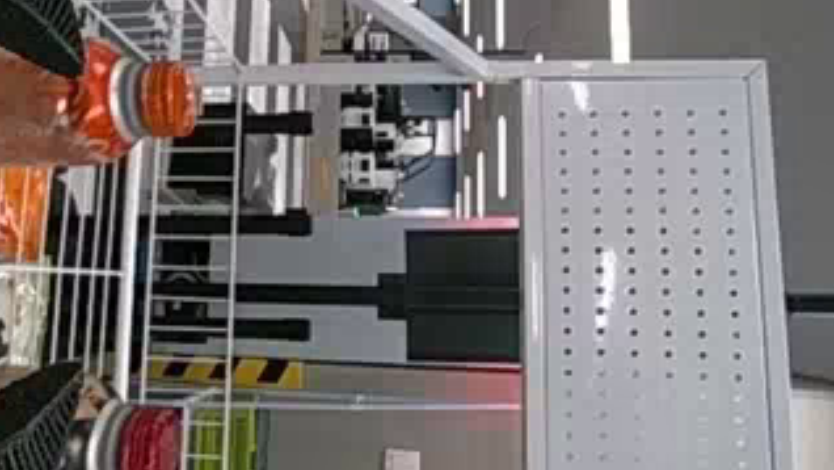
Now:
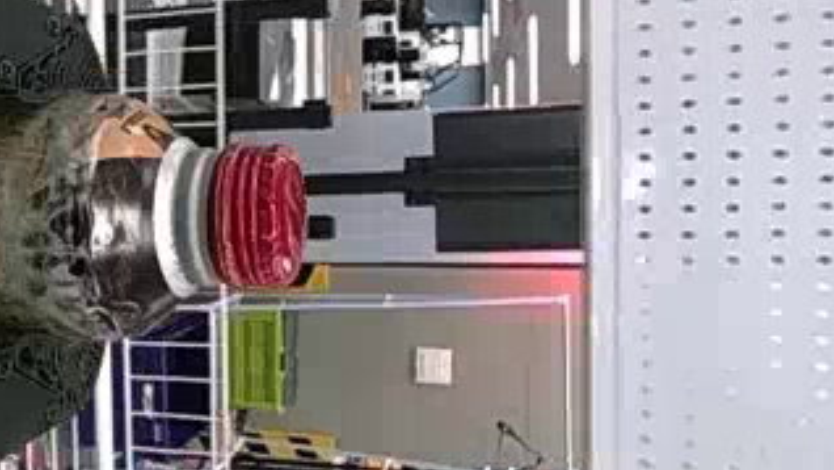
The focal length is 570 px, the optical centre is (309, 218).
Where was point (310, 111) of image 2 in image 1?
[292, 219]
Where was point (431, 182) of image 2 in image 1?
[402, 298]
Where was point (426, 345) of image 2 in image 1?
[395, 447]
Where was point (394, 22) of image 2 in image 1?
[372, 114]
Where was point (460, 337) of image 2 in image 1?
[427, 440]
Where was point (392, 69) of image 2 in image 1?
[368, 158]
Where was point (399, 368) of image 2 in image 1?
out of view
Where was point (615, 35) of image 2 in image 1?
[540, 256]
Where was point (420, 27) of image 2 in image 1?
[396, 119]
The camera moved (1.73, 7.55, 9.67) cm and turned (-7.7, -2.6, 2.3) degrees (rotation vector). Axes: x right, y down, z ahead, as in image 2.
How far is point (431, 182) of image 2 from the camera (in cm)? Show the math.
Match in image 1: (402, 298)
Lens distortion: small
With the camera's turn undone = (402, 298) rotated by (7.7, 2.6, -2.3) degrees = (429, 217)
Disparity in y = 217 - 182 = 35 px
Pixels from centre = 217 - 218 = -1 px
Depth = (focal length × move down - pixels from centre × move ahead) / disparity = (570 × 7.55 - (-1) × 9.67) / 35 = (4303.5 - (-9.67)) / 35 = 4313.17 / 35 = 123.2 cm
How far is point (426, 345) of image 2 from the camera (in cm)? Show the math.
Match in image 1: (395, 447)
Lens distortion: small
With the camera's turn undone = (395, 447) rotated by (7.7, 2.6, -2.3) degrees = (425, 360)
Disparity in y = 360 - 345 = 15 px
Pixels from centre = 360 - 218 = 142 px
Depth = (focal length × move down - pixels from centre × move ahead) / disparity = (570 × 7.55 - 142 × 9.67) / 15 = (4303.5 - 1373.14) / 15 = 2930.36 / 15 = 195.4 cm
